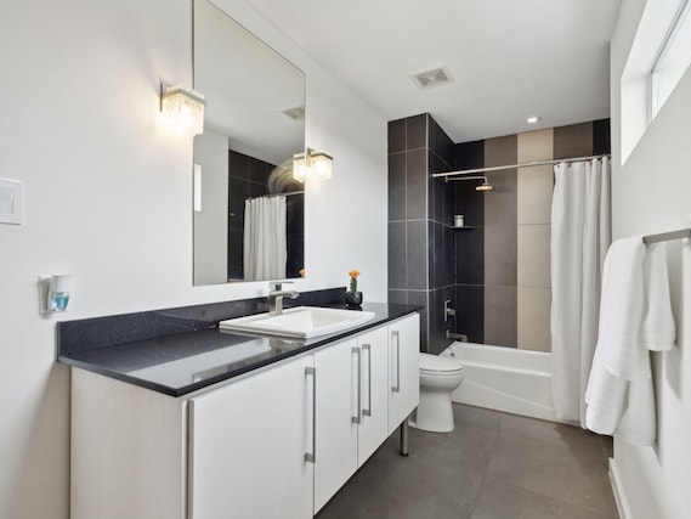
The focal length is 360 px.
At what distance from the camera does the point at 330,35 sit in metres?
2.01

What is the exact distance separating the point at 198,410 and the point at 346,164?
203 cm

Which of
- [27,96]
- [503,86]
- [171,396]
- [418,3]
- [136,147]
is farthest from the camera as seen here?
[503,86]

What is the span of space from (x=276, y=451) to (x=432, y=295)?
2164mm

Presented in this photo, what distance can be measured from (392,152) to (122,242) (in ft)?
7.87

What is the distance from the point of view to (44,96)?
42.4 inches

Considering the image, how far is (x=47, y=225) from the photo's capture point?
3.55 ft

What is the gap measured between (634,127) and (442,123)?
1.73 metres

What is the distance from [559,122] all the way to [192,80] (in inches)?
120

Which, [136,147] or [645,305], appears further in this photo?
[136,147]

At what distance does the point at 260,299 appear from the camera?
73.0 inches

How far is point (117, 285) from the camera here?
1258mm

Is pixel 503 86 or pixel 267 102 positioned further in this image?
pixel 503 86

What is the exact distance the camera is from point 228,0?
1676 mm

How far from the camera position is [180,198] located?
147 cm

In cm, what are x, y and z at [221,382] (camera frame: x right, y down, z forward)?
(-34, 33, 98)

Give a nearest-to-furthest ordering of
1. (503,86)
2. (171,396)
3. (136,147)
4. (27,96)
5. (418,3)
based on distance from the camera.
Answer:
(171,396), (27,96), (136,147), (418,3), (503,86)

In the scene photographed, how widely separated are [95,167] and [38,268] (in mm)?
367

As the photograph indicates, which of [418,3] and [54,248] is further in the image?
[418,3]

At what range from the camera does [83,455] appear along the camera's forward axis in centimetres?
110

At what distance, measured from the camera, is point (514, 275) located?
11.4ft

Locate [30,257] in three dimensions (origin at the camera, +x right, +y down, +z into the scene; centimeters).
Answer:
(-92, -1, 105)

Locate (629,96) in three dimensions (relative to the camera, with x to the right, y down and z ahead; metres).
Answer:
(1.30, -0.75, 1.69)
